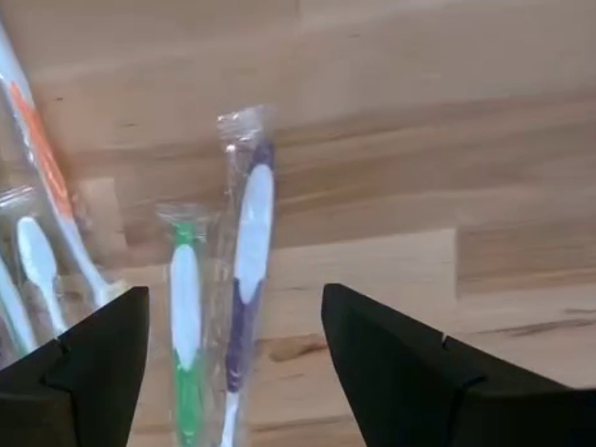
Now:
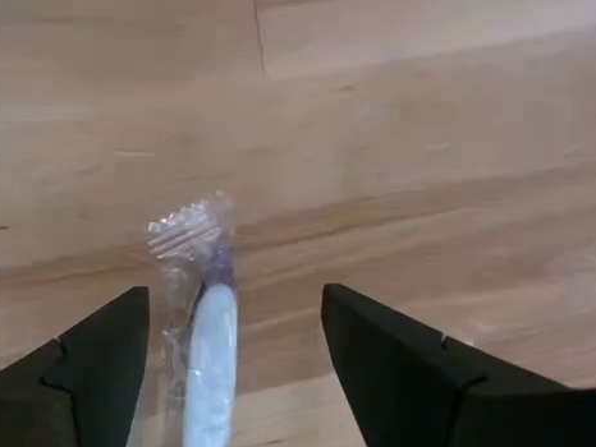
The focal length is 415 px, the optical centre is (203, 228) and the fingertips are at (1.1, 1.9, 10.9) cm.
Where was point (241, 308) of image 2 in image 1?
[278, 183]
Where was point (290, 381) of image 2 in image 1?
[314, 243]
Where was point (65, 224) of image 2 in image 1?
[170, 123]
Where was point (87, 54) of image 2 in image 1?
[188, 15]
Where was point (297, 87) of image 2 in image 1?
[321, 34]
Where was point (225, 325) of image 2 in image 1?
[266, 191]
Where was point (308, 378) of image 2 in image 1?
[327, 243]
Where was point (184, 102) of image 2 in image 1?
[245, 46]
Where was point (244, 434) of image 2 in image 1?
[276, 279]
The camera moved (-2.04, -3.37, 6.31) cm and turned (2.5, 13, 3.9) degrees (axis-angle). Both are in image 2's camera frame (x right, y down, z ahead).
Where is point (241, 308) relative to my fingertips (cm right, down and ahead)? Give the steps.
Same point in image 1: (278, 183)
Lens distortion: small
With the camera's turn undone = (278, 183) rotated by (-2.5, -13, -3.9) degrees = (180, 200)
Shift in y = 200 - 308 = -108 px
Pixels from centre = 200 - 228 = -28 px
Depth = (focal length × move down - pixels from centre × move ahead) / shift = (415 × (-3.37) - (-28) × 6.31) / (-108) = (-1398.55 - (-176.68)) / (-108) = -1221.87 / (-108) = 11.3 cm
Right of the camera = (x - centre x) × depth / focal length = (241 - 203) × 11.3 / 415 = 1.0 cm
Down from the camera = (y - centre y) × depth / focal length = (308 - 228) × 11.3 / 415 = 2.2 cm
Offset = (right, down, depth) - fingertips = (1.0, 2.2, 11.3) - (1.1, 1.9, 10.9) = (-0.1, 0.3, 0.4) cm
If I closed now, would that point be between the fingertips? yes
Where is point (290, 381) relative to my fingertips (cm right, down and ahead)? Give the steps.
Same point in image 1: (314, 243)
Lens distortion: small
With the camera's turn undone = (314, 243) rotated by (-2.5, -13, -3.9) degrees = (219, 256)
Shift in y = 256 - 381 = -125 px
Pixels from centre = 256 - 228 = 28 px
Depth = (focal length × move down - pixels from centre × move ahead) / shift = (415 × (-3.37) - 28 × 6.31) / (-125) = (-1398.55 - 176.68) / (-125) = -1575.23 / (-125) = 12.6 cm
Right of the camera = (x - centre x) × depth / focal length = (290 - 203) × 12.6 / 415 = 2.6 cm
Down from the camera = (y - centre y) × depth / focal length = (381 - 228) × 12.6 / 415 = 4.6 cm
Offset = (right, down, depth) - fingertips = (2.6, 4.6, 12.6) - (1.1, 1.9, 10.9) = (1.5, 2.7, 1.7) cm
If I closed now, would that point be between the fingertips? no
